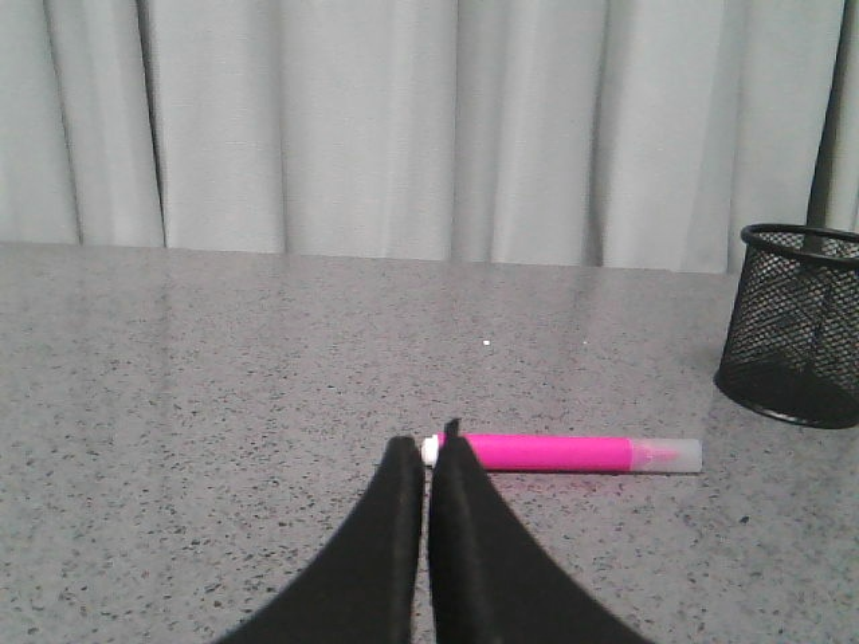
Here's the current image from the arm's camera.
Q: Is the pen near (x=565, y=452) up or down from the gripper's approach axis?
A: down
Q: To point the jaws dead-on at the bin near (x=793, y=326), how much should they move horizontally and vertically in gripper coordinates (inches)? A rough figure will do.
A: 8 in to the right, then 3 in down
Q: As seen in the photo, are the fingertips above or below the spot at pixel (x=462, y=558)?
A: above
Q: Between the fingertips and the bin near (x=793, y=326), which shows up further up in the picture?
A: the bin near (x=793, y=326)
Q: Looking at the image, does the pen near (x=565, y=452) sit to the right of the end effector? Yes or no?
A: yes
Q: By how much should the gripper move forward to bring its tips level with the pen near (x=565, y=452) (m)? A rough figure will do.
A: ~0.16 m
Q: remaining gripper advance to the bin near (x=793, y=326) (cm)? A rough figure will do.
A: ~23 cm
